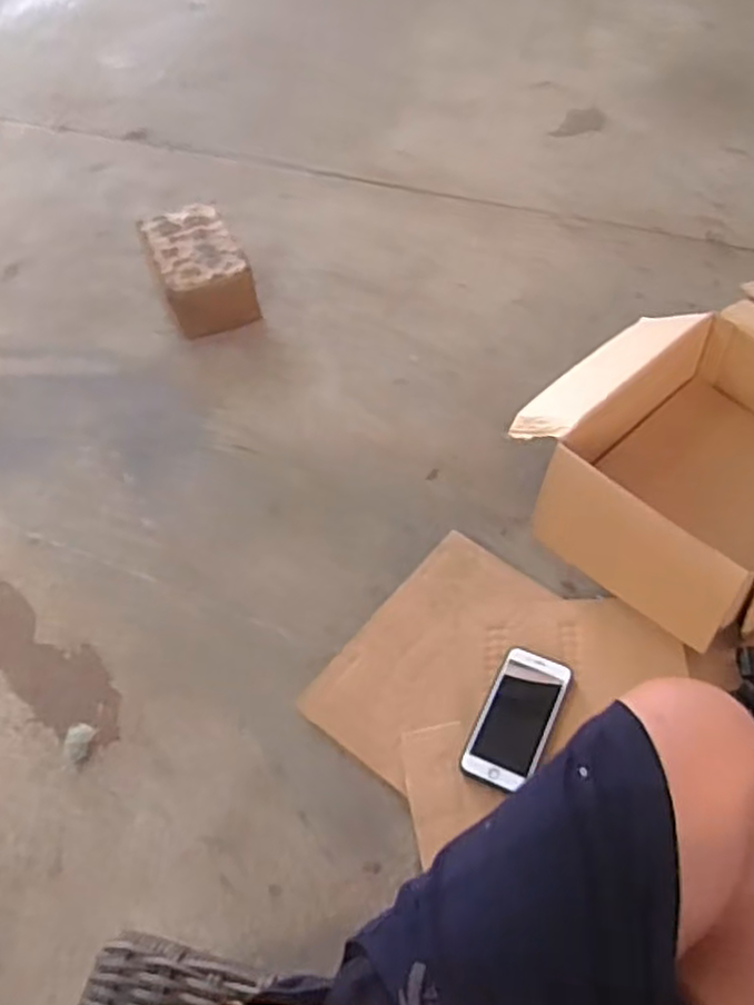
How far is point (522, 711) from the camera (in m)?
0.877
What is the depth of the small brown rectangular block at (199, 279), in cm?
125.1
